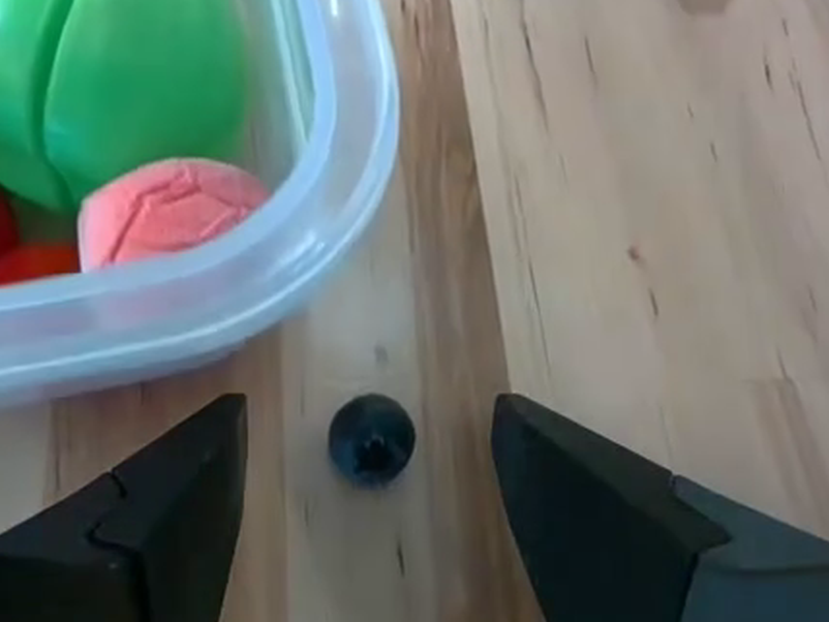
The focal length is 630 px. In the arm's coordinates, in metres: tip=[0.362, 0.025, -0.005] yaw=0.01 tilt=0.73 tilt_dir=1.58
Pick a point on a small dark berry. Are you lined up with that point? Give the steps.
Small dark berry: pixel (372, 438)
Where the gripper would land if lowered vertically: (383, 428)
Offset right in the picture ≈ -0.002 m
Offset up in the picture ≈ -0.002 m
Picture right, in the arm's axes = (cos(yaw), sin(yaw)) = (cos(0.01), sin(0.01)) = (1.000, 0.010)
Picture up, in the arm's axes = (-sin(yaw), cos(yaw)) = (-0.010, 1.000)
Move = offset right × picture right + offset up × picture up = -0.002 × (1.000, 0.010) + (-0.002) × (-0.010, 1.000) = (-0.002, -0.002) m
New position = tip + move = (0.362, 0.025) + (-0.002, -0.002) = (0.360, 0.023) m
Distance to move = √((-0.002)² + (-0.002)²) = 0.003 m
Lined up (within 0.02 m)? 0.003 < 0.02, so yes
